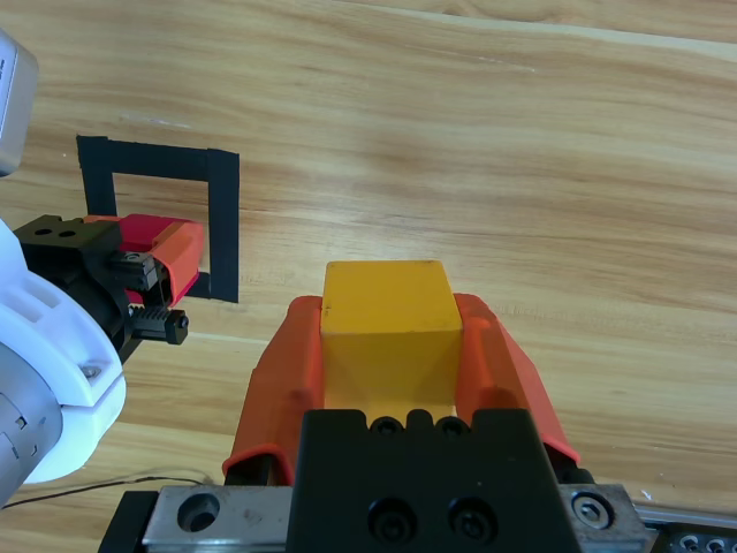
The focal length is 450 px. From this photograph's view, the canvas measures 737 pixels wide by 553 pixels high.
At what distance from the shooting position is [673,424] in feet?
1.118

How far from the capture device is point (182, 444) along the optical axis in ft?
1.210

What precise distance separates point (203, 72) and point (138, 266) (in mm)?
132

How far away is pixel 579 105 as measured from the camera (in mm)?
259

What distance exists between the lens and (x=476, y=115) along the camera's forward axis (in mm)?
264

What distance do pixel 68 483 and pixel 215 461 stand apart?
0.138 meters

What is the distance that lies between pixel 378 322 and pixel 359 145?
0.174 metres

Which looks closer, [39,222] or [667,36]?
[39,222]

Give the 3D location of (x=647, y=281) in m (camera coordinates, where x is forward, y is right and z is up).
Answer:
(0.298, 0.186, 0.003)

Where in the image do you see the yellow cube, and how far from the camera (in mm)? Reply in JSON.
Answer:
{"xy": [386, 317], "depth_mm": 129}

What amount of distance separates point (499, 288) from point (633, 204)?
0.097 m

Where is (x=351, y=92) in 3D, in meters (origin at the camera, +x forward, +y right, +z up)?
(0.262, -0.010, 0.113)

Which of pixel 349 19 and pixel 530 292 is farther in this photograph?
pixel 530 292

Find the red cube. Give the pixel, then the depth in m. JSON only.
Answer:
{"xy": [144, 236], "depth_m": 0.242}

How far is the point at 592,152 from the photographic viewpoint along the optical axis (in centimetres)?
26.8

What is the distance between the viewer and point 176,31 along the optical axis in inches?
9.97

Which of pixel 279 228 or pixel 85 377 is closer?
pixel 85 377

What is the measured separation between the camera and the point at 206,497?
0.253ft

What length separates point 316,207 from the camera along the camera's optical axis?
289 millimetres
